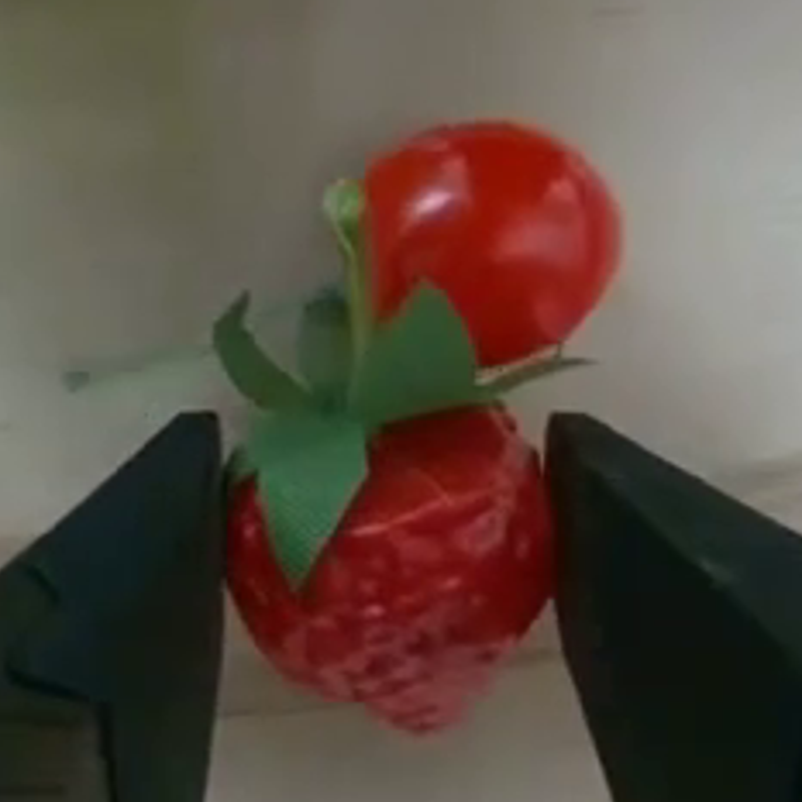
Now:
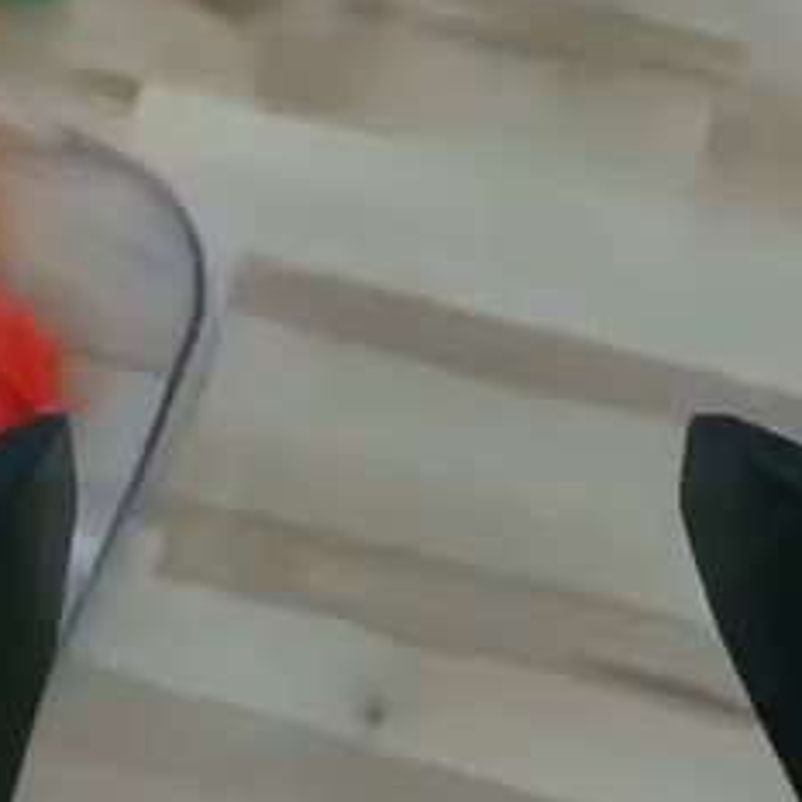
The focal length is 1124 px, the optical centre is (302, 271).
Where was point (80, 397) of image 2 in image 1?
out of view
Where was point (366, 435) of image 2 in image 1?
out of view
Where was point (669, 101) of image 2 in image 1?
out of view
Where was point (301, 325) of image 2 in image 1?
out of view
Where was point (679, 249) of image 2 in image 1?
out of view
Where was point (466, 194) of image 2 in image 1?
out of view
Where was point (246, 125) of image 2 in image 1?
out of view
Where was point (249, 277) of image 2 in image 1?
out of view
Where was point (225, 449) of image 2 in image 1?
out of view
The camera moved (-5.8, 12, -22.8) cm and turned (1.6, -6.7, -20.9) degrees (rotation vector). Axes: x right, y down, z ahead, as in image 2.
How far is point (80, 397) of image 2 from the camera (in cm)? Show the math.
In image 1: out of view, so can't triangulate
Estimated depth ≈ 34.2 cm
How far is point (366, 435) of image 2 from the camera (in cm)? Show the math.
In image 1: out of view, so can't triangulate
Estimated depth ≈ 33.6 cm
